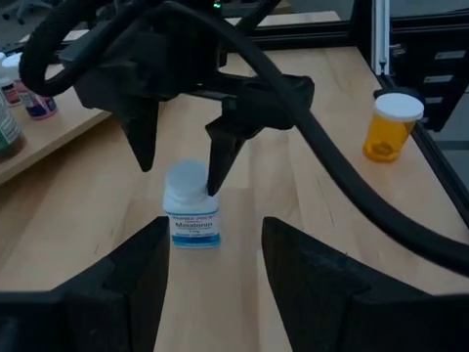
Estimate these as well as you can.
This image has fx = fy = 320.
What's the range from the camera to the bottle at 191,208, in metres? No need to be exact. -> 0.27 metres.
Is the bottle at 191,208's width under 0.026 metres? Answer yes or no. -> No.
